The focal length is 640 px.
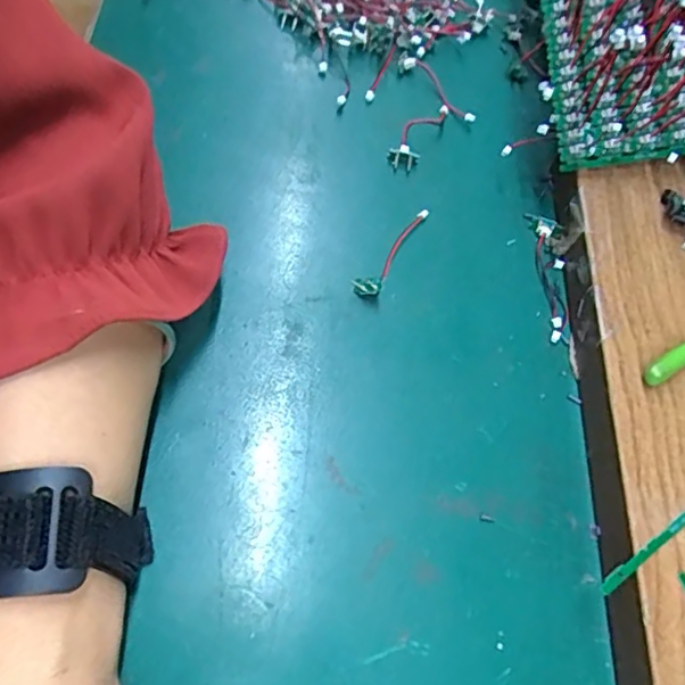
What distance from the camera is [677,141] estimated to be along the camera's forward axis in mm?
317

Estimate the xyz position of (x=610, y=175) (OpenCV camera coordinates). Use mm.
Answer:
(139, -86, 325)

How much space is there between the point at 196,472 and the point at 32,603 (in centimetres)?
8.3

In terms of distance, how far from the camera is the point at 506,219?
1.111ft

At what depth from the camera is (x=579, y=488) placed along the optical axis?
27.4cm

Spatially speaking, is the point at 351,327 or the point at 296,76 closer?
the point at 351,327

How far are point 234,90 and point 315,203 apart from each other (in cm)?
9.2

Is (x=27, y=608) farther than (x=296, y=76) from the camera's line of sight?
No

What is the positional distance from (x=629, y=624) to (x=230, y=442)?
0.166m

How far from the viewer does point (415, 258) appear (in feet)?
1.045

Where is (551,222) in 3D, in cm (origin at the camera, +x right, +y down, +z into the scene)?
(11.0, -6.3, 33.3)

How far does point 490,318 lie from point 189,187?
164mm

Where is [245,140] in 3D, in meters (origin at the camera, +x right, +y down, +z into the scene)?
(-0.053, -0.110, 0.346)

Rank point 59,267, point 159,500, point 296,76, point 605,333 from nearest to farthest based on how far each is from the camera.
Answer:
point 59,267, point 159,500, point 605,333, point 296,76

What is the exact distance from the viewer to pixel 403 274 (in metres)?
0.312

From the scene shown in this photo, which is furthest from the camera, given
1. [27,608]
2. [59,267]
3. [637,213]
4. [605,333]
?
[637,213]

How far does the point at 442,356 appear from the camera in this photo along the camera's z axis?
29.7 centimetres

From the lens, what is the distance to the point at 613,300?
289mm

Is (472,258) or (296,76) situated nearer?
(472,258)

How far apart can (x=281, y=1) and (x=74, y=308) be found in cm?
26.9

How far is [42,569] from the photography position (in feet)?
0.604

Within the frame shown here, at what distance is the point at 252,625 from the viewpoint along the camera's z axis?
0.236 m

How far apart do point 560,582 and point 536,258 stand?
156mm
